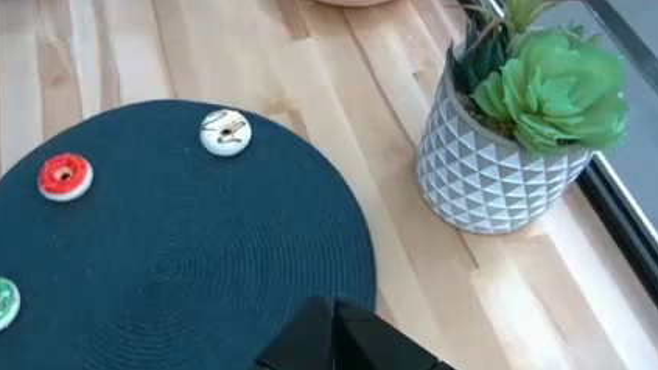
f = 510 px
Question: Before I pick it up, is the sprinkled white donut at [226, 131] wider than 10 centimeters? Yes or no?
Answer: No.

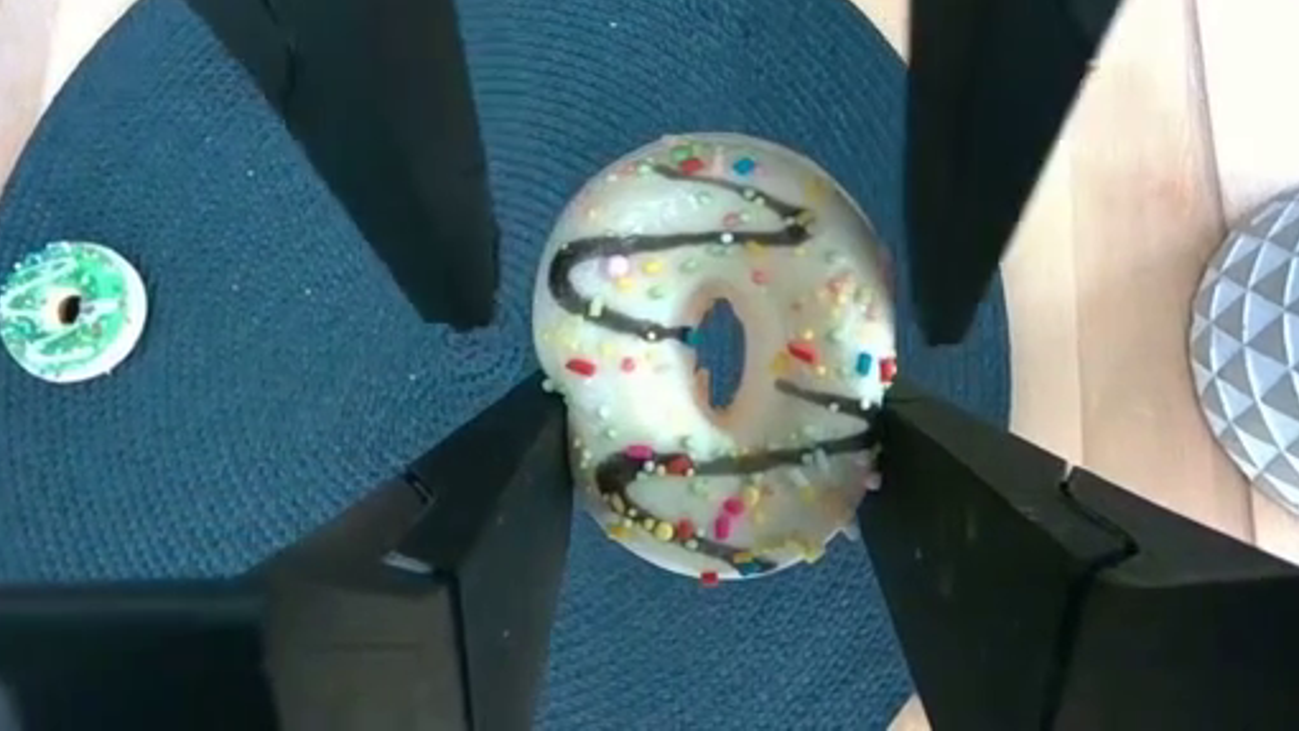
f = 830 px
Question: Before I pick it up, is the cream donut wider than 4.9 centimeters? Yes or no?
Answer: No.

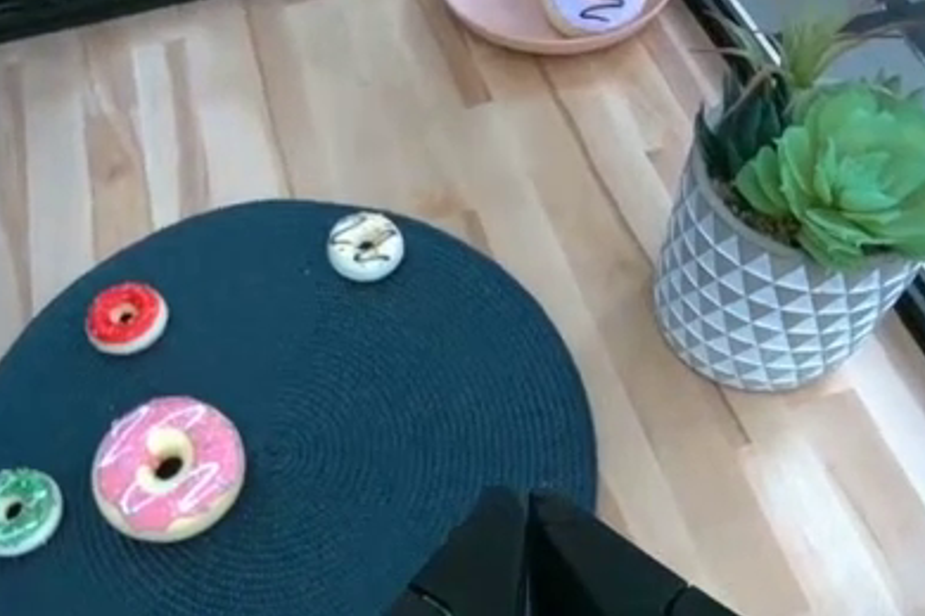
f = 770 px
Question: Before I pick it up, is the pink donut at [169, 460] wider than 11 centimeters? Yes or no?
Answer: No.

